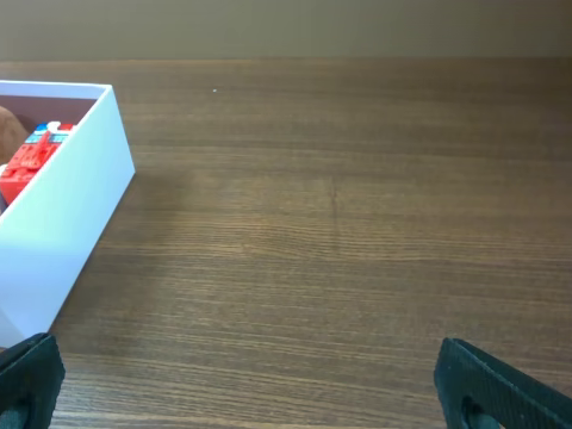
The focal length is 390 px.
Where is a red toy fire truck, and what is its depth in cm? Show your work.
Location: (41, 144)
Edges: (1, 192), (59, 122)
Size in pixels = √((59 - 1)² + (192 - 122)²) = 91 px
Real size ≈ 7.2 cm
Distance = focal length · real size / size in pixels = 390 · 7.2 / 91 = 30.9 cm
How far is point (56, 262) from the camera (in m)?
0.263
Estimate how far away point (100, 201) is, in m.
0.316
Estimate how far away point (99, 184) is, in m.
0.311
